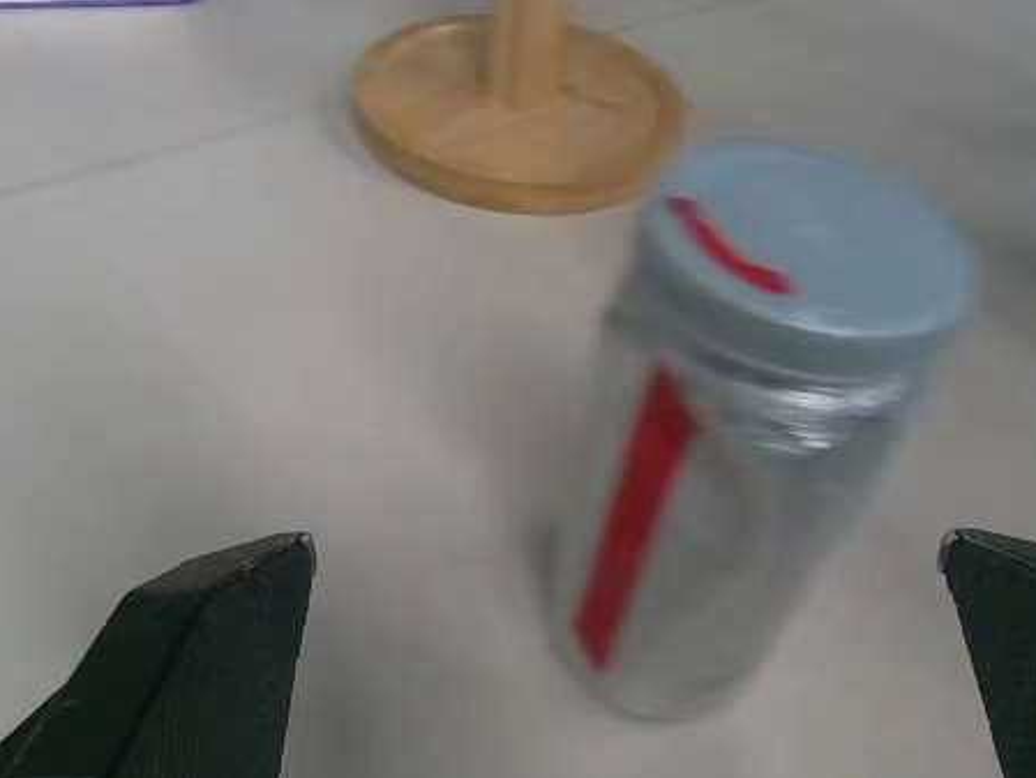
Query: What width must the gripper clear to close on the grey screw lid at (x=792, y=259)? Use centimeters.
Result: 5 cm
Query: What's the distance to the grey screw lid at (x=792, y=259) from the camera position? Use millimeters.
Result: 127 mm
